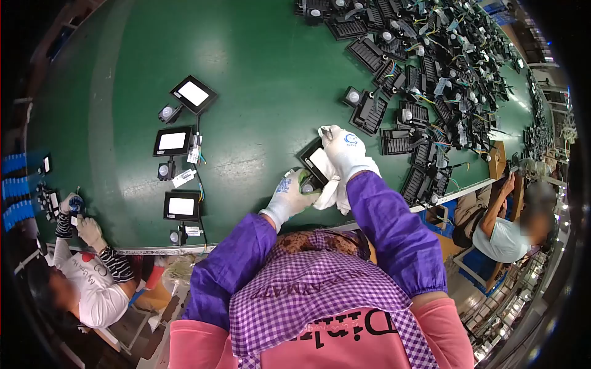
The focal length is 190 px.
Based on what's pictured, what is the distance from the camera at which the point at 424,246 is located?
0.239 meters

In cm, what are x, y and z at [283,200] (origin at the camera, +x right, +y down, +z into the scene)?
(-2.0, 2.5, 36.9)

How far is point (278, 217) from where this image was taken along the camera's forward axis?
36.0cm

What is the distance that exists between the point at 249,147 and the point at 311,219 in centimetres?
25.1

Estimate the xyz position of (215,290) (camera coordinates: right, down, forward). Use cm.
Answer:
(-12.7, 16.7, 25.8)

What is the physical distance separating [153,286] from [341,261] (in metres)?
1.077

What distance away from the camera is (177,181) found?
424 millimetres

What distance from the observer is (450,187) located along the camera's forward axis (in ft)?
1.723

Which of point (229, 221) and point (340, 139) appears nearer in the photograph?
point (340, 139)

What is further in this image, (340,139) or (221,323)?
(340,139)

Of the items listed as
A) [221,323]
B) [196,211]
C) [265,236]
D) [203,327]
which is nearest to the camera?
[203,327]

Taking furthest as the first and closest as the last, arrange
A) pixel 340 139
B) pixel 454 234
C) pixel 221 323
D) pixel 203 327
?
pixel 454 234
pixel 340 139
pixel 221 323
pixel 203 327

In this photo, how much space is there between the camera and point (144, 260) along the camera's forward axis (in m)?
0.620

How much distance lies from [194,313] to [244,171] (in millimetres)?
331

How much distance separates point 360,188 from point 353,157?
7.0cm

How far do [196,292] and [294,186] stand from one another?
0.883 ft

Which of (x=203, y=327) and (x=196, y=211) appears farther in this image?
(x=196, y=211)

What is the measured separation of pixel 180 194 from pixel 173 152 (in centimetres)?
10.8

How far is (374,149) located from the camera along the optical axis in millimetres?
478

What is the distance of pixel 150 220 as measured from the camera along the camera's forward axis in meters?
0.439

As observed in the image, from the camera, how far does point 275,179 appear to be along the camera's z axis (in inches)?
18.40

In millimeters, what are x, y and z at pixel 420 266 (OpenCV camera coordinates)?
(186, 116, 216)

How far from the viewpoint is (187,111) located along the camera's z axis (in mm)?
371
